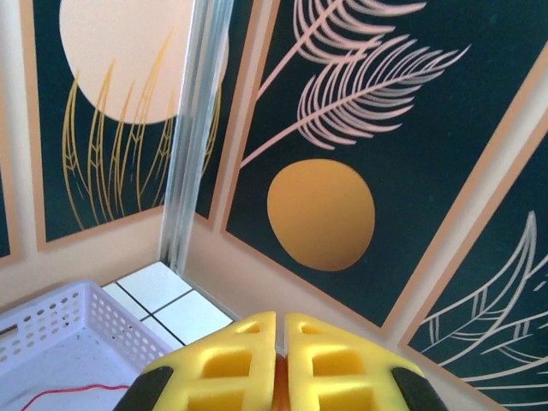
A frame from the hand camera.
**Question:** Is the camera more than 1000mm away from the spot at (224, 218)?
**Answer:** Nope

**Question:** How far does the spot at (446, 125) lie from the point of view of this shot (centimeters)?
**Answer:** 38.7

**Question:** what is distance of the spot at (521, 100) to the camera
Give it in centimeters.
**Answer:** 34.4

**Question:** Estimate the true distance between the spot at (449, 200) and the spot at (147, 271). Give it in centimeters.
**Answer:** 51.3

